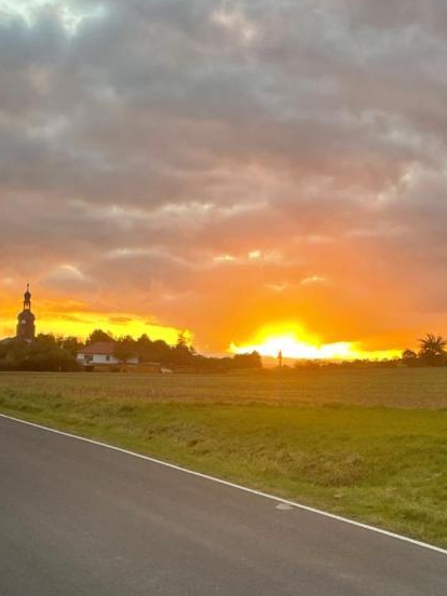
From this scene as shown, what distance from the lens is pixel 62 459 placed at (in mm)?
18605

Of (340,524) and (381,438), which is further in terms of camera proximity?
(381,438)

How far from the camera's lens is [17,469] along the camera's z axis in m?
16.6

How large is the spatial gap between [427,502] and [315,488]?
245 cm

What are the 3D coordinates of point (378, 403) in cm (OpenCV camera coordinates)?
(788, 537, 4439)

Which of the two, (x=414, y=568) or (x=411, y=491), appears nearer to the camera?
(x=414, y=568)

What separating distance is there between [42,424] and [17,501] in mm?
16534

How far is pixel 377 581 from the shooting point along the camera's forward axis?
8.44 metres

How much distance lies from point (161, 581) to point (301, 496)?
6735mm

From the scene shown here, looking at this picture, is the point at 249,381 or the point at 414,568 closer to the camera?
the point at 414,568

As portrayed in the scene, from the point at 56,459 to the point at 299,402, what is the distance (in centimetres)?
2511

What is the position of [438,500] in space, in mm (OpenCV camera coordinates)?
(3600, 3388, 14459)

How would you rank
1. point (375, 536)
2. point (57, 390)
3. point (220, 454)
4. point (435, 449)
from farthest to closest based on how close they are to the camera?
point (57, 390)
point (220, 454)
point (435, 449)
point (375, 536)

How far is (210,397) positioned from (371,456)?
96.0 feet

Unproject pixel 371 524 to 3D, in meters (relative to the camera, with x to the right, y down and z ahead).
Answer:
(2.07, 3.17, 12.11)

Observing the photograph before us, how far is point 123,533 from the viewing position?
1054 cm

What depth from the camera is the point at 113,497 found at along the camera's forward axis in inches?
532

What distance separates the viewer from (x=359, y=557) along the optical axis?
9592 millimetres

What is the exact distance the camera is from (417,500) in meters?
14.5

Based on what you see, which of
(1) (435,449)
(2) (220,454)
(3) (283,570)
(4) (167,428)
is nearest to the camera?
(3) (283,570)

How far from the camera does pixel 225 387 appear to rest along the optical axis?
68151 millimetres

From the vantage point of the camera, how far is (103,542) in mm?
10019

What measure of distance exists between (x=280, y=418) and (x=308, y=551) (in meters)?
17.0
